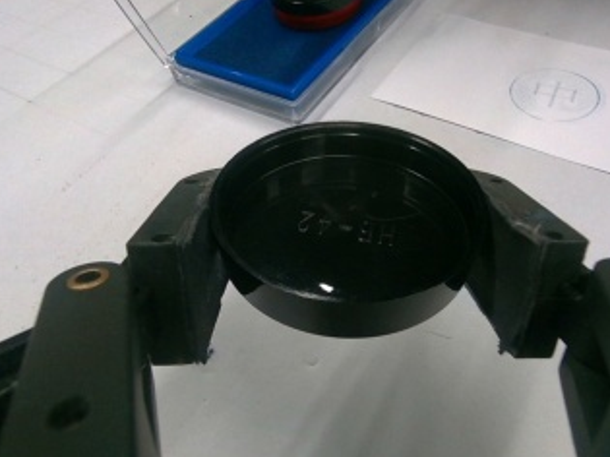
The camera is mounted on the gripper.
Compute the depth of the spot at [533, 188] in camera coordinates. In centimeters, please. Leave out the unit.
16.8
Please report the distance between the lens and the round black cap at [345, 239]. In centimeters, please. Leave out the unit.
10.2
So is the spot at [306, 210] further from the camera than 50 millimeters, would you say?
yep
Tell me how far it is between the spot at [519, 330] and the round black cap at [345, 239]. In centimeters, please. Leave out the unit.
4.2
